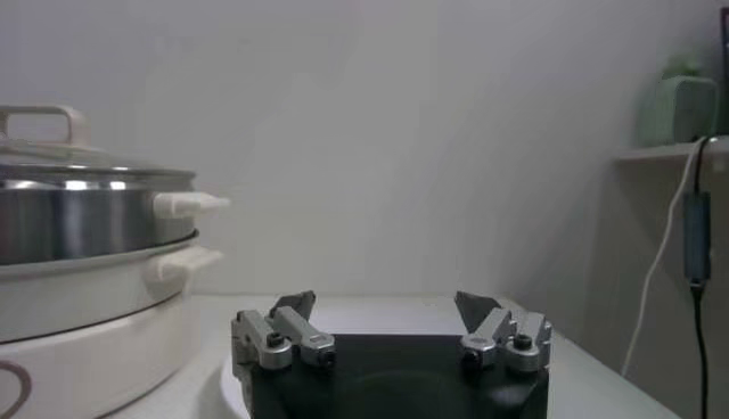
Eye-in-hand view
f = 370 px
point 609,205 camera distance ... 75.1cm
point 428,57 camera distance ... 68.9cm
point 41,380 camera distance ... 29.3cm
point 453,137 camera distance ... 70.8cm
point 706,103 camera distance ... 68.3cm
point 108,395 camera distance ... 32.8cm
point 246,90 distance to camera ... 66.8cm
